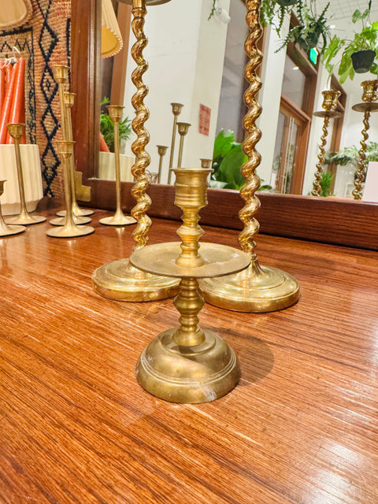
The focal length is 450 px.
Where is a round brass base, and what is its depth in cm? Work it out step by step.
Pixel: (188, 368)
Edge pixels: (136, 368), (239, 369)
Apparent size = sqrt((239 - 136)^2 + (369 - 368)^2) = 103 px
Physical size: about 7.7 cm
Depth = focal length * physical size / apparent size = 450 * 7.7 / 103 = 33.6 cm
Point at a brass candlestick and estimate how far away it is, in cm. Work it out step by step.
Pixel: (188, 343)
Edge pixels: (187, 402), (191, 168)
Apparent size = sqrt((191 - 187)^2 + (402 - 168)^2) = 234 px
Physical size: about 17.2 cm
Depth = focal length * physical size / apparent size = 450 * 17.2 / 234 = 33.1 cm
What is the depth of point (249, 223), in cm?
50.9
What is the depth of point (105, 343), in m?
0.397
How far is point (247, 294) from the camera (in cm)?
46.8
